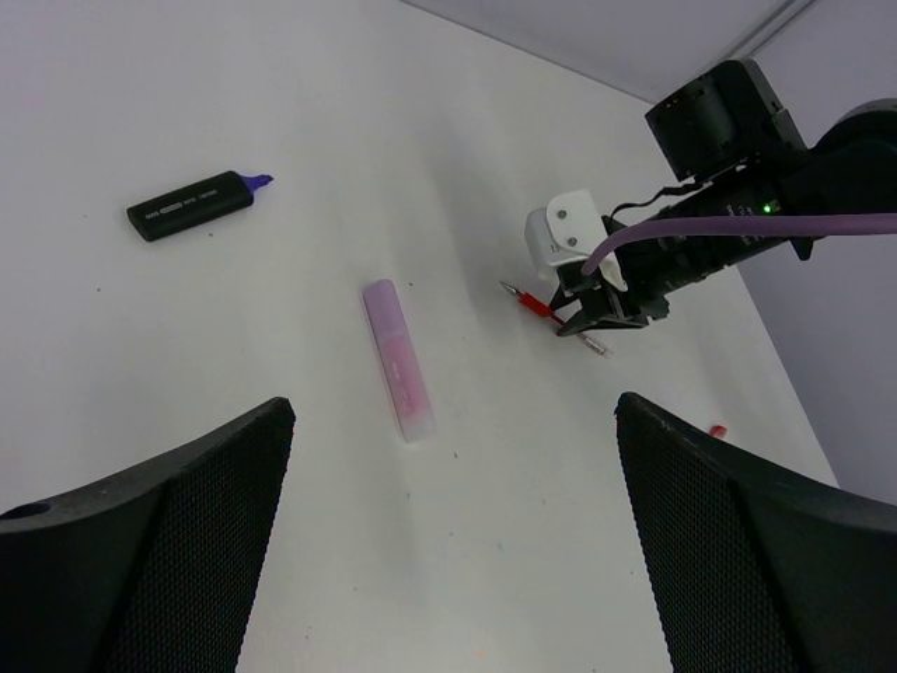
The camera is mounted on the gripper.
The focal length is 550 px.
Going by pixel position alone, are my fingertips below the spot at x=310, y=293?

yes

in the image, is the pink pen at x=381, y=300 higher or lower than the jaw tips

higher

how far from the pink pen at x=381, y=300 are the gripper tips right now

25.2 cm

